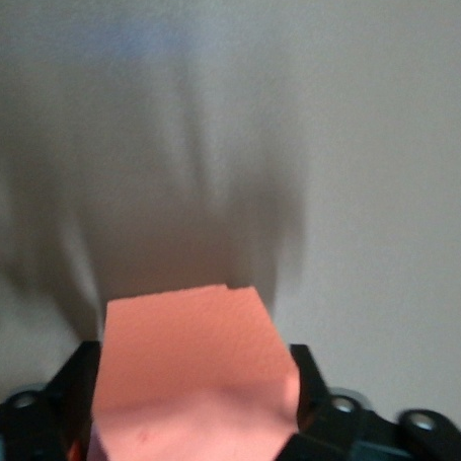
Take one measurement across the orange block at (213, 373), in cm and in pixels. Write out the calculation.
True size ≈ 6.0 cm
Edge pixels: (98, 373), (298, 373)
Size in the image = 298 − 98 = 200 px
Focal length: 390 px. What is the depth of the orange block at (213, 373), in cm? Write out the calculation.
Distance from the camera = focal length × true size ÷ size in the image = 390 × 6.0 ÷ 200 = 11.7 cm
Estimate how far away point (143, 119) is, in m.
0.138
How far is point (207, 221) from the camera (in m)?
0.153
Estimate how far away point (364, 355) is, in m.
0.189
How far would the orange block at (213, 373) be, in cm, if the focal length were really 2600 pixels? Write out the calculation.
Distance from the camera = focal length × true size ÷ size in the image = 2600 × 6.0 ÷ 200 = 78.0 cm
